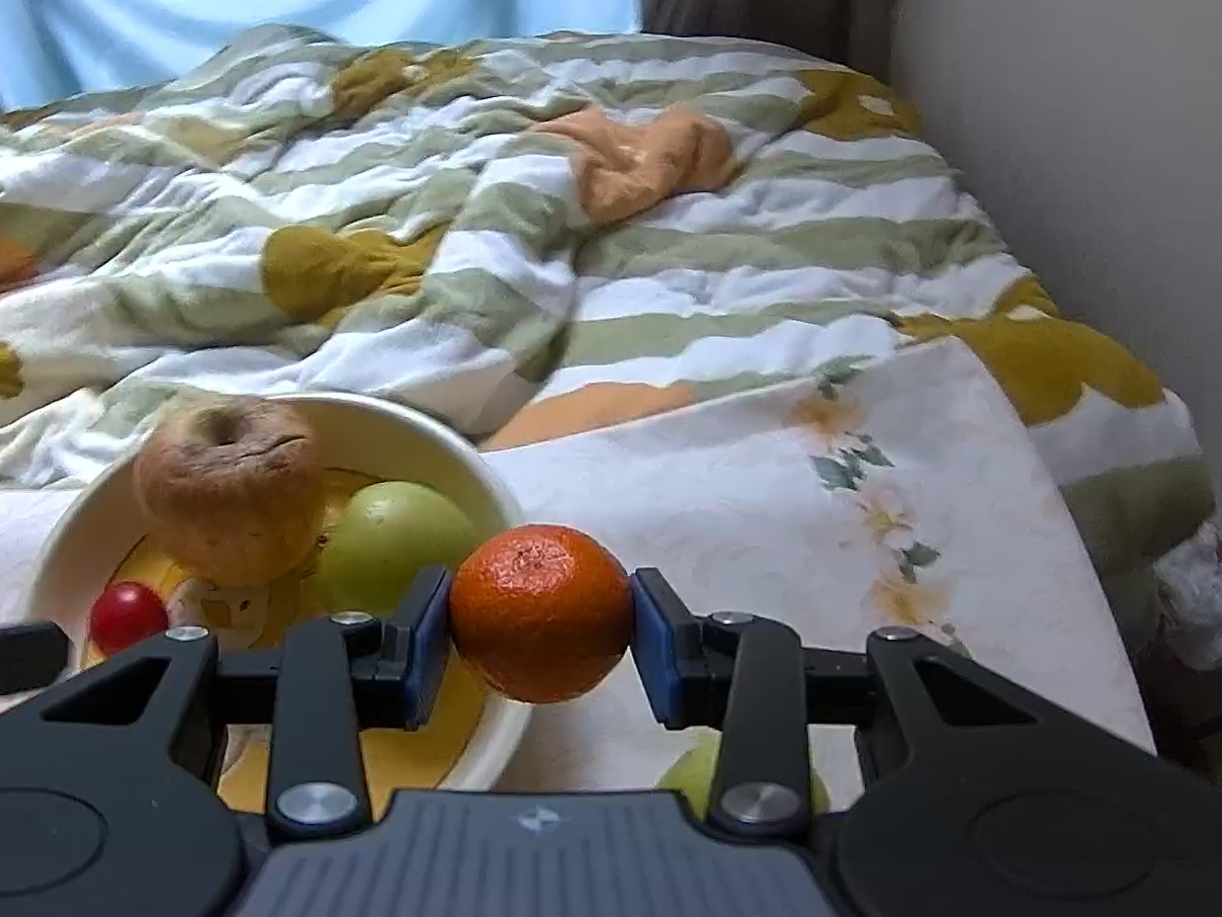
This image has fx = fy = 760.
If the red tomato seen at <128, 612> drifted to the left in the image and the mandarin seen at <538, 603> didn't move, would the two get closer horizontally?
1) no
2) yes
1)
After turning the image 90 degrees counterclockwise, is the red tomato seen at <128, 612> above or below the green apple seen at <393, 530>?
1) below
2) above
1)
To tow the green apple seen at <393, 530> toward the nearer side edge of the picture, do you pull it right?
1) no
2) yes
1)
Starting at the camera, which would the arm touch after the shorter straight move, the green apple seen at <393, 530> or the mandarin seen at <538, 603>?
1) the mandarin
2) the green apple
1)
